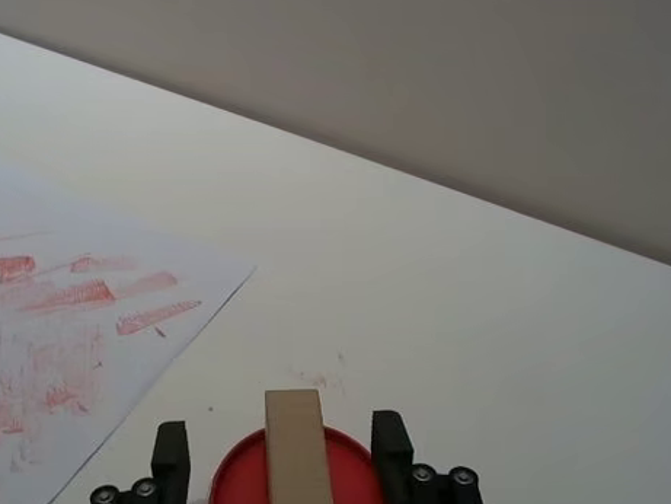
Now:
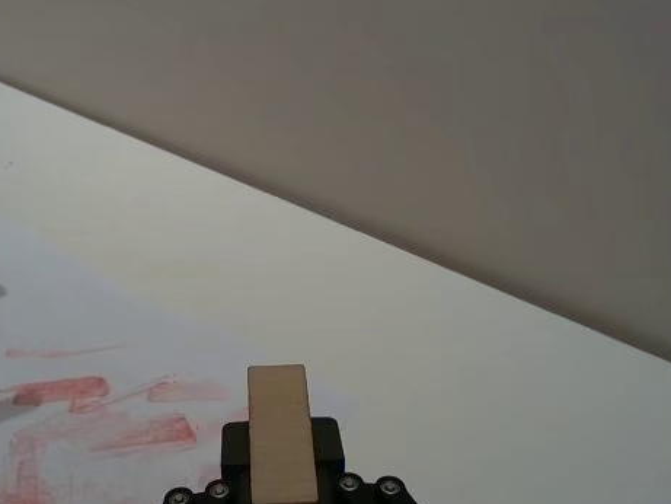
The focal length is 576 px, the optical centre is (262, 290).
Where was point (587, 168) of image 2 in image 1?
[460, 47]
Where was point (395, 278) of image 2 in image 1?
[303, 168]
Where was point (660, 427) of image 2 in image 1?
[524, 271]
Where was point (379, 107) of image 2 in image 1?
[280, 7]
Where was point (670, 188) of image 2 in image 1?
[527, 59]
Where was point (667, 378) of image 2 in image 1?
[535, 234]
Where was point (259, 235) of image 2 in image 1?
[179, 138]
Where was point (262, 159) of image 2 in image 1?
[183, 72]
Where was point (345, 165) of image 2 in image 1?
[257, 69]
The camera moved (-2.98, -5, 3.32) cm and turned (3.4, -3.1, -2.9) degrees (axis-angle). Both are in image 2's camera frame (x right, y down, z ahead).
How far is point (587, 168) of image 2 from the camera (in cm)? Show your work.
In image 1: (460, 47)
Lens distortion: small
Without the rotation = (460, 47) rotated by (-3.4, 3.1, 2.9) degrees = (502, 93)
Parallax in x = 502 - 587 = -85 px
Pixels from centre = 502 - 262 = 240 px
Depth = (focal length * move right - pixels from centre * move ahead) / parallax = (576 * (-2.98) - 240 * 3.32) / (-85) = (-1716.48 - 796.8) / (-85) = -2513.28 / (-85) = 29.6 cm
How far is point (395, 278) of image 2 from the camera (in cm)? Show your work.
In image 1: (303, 168)
Lens distortion: small
Without the rotation = (303, 168) rotated by (-3.4, 3.1, 2.9) degrees = (339, 206)
Parallax in y = 206 - 278 = -72 px
Pixels from centre = 206 - 290 = -84 px
Depth = (focal length * move down - pixels from centre * move ahead) / parallax = (576 * (-5) - (-84) * 3.32) / (-72) = (-2880 - (-278.88)) / (-72) = -2601.12 / (-72) = 36.1 cm
